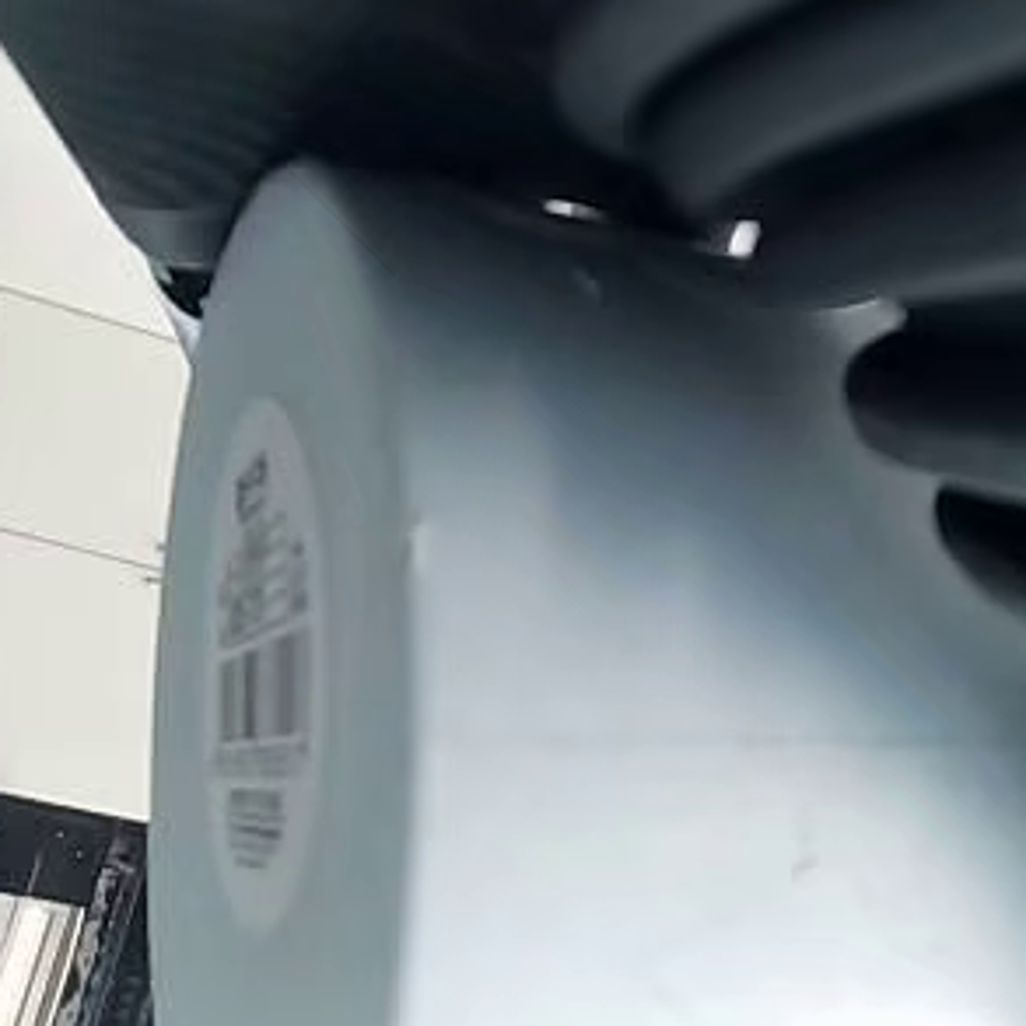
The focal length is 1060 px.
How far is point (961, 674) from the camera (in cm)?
7.5
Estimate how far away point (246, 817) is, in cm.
8.3
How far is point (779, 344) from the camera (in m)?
0.08
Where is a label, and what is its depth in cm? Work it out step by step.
Pixel: (260, 691)
Endpoints: (264, 400), (264, 929)
Size in the image = 929 − 400 = 529 px
Physical size ≈ 4.0 cm
Depth = focal length × physical size ÷ size in the image = 1060 × 4.0 ÷ 529 = 8.0 cm
